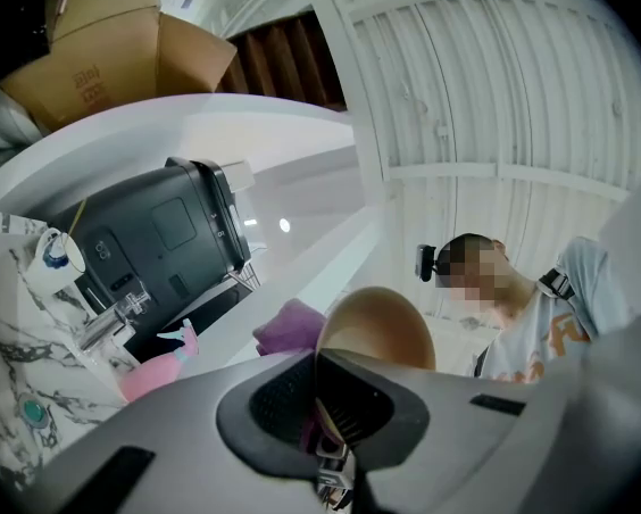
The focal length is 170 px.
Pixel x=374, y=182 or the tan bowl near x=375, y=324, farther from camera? pixel x=374, y=182
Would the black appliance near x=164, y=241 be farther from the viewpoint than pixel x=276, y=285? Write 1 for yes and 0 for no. 0
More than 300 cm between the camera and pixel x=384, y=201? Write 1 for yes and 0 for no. 0
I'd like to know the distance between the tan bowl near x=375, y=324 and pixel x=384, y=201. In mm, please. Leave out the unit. 1740
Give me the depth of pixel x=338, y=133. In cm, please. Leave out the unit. 165.8
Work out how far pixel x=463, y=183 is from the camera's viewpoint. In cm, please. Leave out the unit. 132.9
